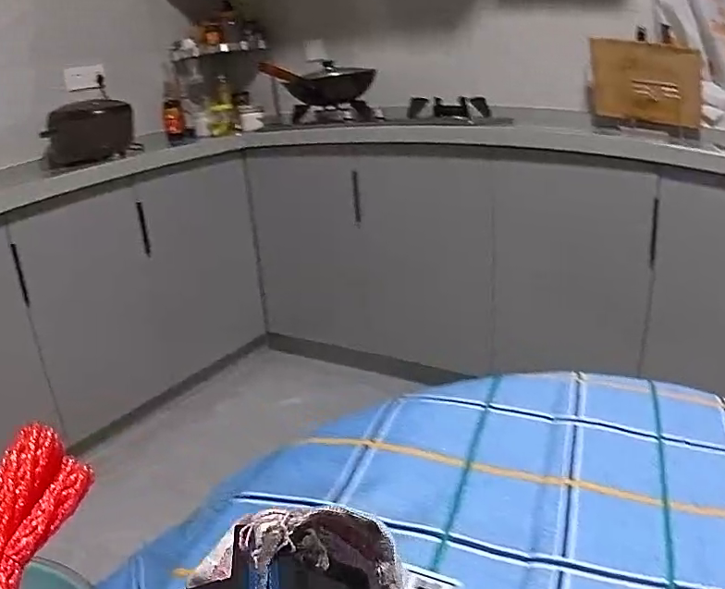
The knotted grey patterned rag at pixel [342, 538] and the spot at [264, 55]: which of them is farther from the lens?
spot at [264, 55]
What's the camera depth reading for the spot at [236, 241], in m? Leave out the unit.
1.83
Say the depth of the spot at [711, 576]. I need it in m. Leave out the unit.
0.29
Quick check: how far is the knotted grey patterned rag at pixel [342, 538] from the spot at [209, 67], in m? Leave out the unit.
2.39
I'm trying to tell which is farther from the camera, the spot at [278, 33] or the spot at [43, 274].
spot at [278, 33]
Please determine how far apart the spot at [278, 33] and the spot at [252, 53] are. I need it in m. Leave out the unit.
0.15
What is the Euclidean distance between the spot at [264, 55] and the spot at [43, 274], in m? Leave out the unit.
1.49
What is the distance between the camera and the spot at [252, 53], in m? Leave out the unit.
2.29
